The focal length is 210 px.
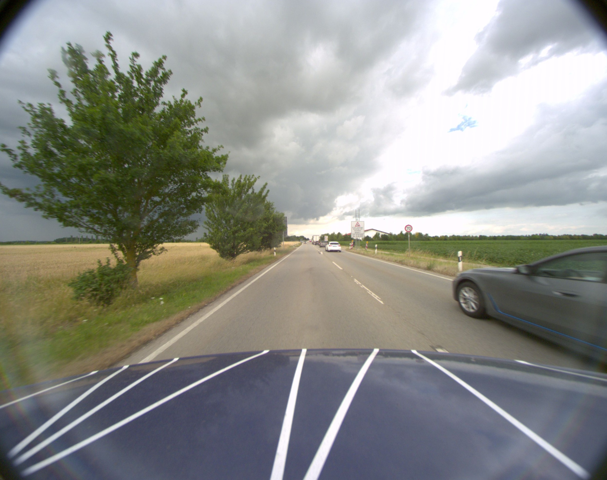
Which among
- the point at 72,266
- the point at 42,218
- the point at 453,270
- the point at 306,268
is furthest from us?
the point at 72,266

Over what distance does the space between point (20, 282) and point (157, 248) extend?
9.23m

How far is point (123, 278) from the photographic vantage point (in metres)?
5.61

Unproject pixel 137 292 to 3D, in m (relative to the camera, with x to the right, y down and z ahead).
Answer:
(-5.40, 1.61, 6.87)

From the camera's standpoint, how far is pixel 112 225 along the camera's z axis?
19.0ft

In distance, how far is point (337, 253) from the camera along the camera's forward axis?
26.9 m

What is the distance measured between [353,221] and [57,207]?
29991 millimetres

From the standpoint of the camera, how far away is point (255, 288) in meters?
7.59

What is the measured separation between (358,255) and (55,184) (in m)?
21.7

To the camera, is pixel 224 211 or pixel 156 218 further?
pixel 224 211

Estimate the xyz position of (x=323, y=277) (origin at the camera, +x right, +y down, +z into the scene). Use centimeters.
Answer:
(82, 156, 937)

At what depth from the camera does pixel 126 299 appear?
555 centimetres

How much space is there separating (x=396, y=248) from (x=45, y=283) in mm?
34126

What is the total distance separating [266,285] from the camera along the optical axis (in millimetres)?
8020

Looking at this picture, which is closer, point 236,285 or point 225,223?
point 236,285

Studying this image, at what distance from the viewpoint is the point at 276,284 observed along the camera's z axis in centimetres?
817

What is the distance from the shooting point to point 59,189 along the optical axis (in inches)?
210

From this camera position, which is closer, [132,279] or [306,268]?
[132,279]

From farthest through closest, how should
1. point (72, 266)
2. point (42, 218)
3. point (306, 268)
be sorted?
point (72, 266) → point (306, 268) → point (42, 218)

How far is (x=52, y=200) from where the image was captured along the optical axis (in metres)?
5.84

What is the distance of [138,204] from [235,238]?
8.56 metres

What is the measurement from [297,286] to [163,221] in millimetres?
5437

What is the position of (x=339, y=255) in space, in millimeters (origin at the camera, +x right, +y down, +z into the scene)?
(3661, 1392, 22623)
